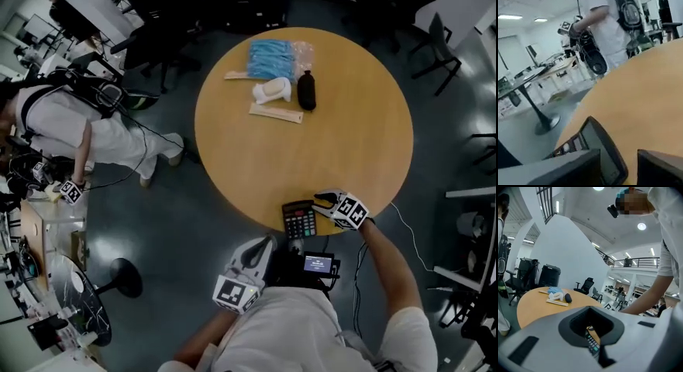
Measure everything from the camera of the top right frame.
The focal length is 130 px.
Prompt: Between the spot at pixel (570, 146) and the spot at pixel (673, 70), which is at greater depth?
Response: spot at pixel (673, 70)

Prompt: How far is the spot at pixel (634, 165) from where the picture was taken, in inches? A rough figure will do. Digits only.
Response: 6

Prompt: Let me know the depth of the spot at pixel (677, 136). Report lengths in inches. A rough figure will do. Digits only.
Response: 6

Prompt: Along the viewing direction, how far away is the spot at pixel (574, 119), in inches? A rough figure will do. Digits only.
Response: 12

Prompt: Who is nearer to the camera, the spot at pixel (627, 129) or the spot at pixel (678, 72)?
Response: spot at pixel (627, 129)

